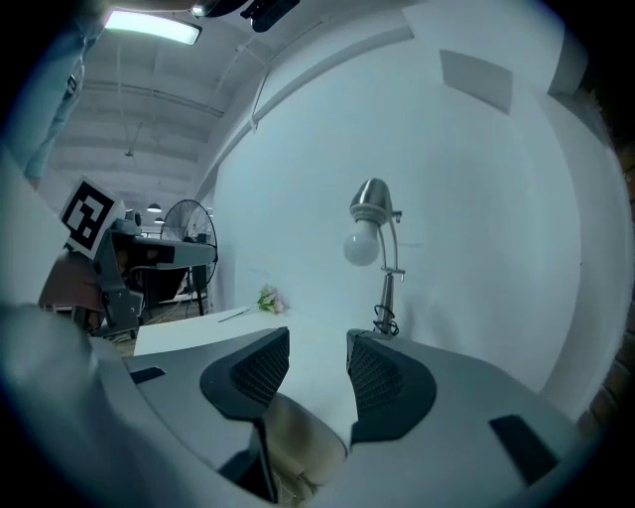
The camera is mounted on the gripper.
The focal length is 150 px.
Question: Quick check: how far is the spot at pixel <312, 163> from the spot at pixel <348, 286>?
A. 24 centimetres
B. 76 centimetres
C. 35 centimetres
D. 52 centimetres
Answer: D. 52 centimetres

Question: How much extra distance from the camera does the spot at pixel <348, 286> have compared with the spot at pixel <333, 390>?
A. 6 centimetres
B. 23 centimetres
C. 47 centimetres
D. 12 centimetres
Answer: B. 23 centimetres

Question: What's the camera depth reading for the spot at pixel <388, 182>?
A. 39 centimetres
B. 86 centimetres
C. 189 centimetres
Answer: A. 39 centimetres

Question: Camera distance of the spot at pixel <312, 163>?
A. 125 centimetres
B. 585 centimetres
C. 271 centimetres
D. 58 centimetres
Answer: D. 58 centimetres

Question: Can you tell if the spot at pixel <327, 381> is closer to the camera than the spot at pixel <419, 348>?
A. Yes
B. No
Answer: B. No

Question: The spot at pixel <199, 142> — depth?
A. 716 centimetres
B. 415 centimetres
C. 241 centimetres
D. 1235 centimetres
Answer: C. 241 centimetres

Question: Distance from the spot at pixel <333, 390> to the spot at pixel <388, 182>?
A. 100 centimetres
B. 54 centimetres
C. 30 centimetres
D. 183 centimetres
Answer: B. 54 centimetres

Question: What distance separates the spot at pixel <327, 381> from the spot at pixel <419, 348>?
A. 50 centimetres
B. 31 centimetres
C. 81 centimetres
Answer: B. 31 centimetres

